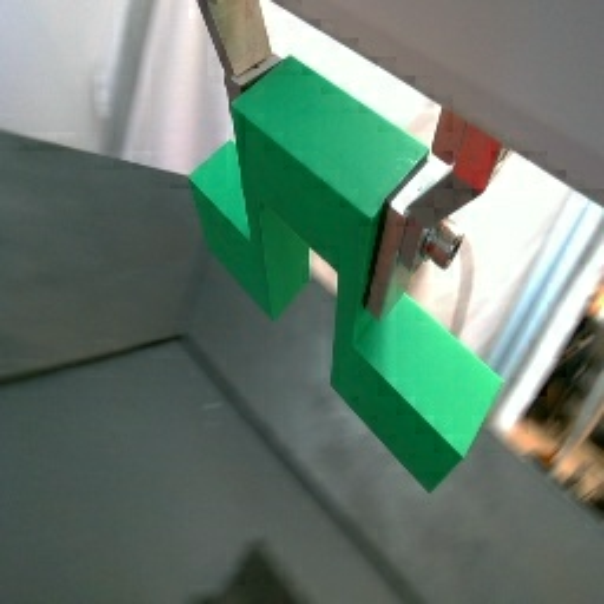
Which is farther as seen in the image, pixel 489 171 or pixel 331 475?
pixel 331 475

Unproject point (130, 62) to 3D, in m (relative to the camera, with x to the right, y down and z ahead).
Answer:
(-0.396, -0.439, 0.884)

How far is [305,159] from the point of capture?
4.30 inches

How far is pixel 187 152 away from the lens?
95.5 cm

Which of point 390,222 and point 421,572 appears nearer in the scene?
point 390,222

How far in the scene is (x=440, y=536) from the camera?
17.76 inches

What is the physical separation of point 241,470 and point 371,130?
40.7cm

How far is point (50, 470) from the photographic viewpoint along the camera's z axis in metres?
0.343

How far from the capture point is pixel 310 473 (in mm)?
493

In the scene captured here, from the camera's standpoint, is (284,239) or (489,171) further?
(284,239)

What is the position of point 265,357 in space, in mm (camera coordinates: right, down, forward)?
(-45, 60, 561)

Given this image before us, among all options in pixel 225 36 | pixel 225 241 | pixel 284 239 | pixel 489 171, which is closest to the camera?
pixel 489 171

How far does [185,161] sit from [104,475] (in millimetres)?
729

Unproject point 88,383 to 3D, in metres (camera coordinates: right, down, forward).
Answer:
(-0.248, 0.071, 0.441)

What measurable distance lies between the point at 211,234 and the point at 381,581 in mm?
394

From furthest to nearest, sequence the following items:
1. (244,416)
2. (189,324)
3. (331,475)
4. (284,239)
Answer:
(189,324) → (244,416) → (331,475) → (284,239)

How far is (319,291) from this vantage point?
1.963 ft

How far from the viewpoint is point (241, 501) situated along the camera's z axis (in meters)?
0.425

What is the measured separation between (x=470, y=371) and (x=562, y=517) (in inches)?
17.73

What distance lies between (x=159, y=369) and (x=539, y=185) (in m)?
0.553

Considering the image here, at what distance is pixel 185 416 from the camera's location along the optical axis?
1.573ft

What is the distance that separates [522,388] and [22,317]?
2.120ft

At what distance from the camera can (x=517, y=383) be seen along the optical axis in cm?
52.8
